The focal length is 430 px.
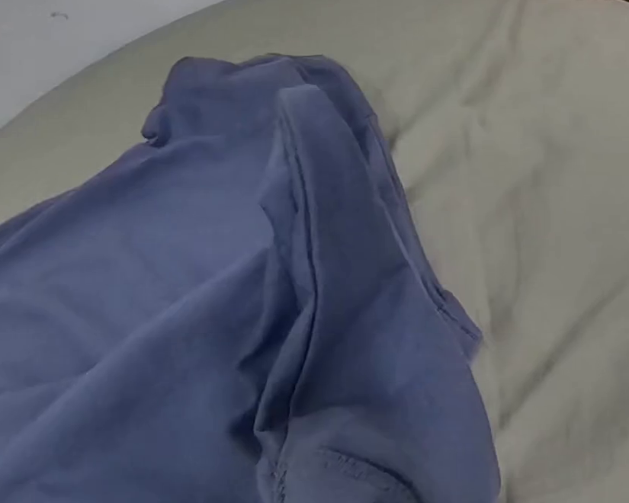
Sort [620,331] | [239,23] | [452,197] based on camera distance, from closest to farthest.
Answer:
[620,331] → [452,197] → [239,23]

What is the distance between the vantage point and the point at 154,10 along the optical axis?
96.1cm

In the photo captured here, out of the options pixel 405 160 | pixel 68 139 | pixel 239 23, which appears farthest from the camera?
pixel 239 23

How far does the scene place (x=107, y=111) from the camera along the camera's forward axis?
1.593ft

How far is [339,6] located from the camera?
0.51 metres

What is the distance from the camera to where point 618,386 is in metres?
0.11

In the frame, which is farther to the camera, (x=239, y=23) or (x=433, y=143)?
(x=239, y=23)

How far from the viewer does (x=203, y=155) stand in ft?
0.87

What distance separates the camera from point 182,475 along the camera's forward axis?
138 millimetres

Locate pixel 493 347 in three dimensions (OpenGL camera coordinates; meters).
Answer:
(0.059, -0.031, -0.132)

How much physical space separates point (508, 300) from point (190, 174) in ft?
0.64

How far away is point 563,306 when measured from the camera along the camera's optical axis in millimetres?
132

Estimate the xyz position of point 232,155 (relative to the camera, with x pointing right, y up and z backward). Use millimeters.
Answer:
(-50, 57, -255)

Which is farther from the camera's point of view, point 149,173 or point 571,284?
point 149,173

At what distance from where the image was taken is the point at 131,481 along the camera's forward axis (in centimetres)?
14.2

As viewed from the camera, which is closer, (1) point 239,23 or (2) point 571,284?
(2) point 571,284

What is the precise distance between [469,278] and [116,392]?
148mm

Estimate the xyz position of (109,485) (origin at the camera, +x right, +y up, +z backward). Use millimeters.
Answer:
(-85, -84, -143)

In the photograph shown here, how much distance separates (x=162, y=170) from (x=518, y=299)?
0.23 metres

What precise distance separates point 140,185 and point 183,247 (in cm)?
8.4

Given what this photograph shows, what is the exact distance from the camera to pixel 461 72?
0.28 metres

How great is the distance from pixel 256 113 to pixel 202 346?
155 millimetres
